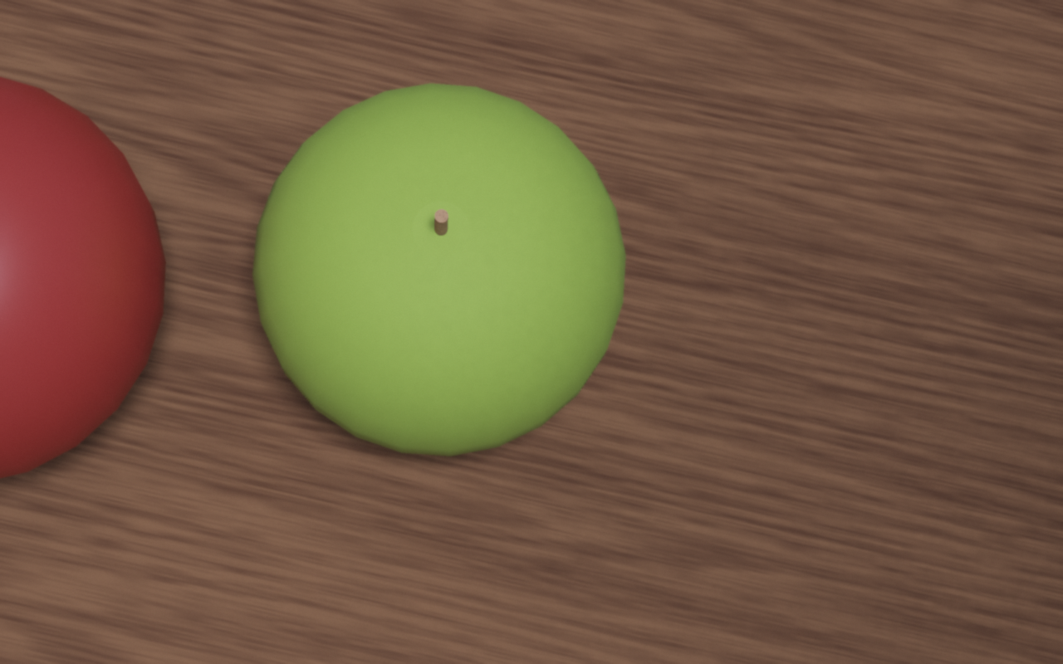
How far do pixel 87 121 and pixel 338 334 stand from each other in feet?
0.225

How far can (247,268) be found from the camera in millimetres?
448

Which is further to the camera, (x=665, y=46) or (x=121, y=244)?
(x=665, y=46)

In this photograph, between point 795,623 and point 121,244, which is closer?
point 121,244

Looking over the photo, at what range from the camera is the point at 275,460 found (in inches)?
17.33

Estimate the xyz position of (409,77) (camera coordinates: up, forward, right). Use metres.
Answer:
(0.057, 0.458, -0.027)

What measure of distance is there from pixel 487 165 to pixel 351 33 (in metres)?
0.088

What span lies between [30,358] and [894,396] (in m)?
0.187

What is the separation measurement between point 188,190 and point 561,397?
104mm

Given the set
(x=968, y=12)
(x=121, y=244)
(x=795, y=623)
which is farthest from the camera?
(x=968, y=12)

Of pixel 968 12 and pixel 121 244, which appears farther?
pixel 968 12

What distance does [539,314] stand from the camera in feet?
1.264

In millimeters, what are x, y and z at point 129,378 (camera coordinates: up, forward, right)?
(-9, 403, -79)

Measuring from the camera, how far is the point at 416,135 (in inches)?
15.30

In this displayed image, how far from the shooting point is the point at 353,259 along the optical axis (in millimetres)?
382

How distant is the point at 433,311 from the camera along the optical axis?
380 mm

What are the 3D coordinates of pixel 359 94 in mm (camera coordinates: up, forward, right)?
(53, 457, -38)

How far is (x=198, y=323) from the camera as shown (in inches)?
17.52

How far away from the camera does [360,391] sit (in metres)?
0.390

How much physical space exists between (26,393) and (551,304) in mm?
99

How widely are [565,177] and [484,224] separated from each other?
22 mm

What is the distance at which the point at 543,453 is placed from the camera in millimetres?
443

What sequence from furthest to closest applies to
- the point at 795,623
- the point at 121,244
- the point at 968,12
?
the point at 968,12 → the point at 795,623 → the point at 121,244
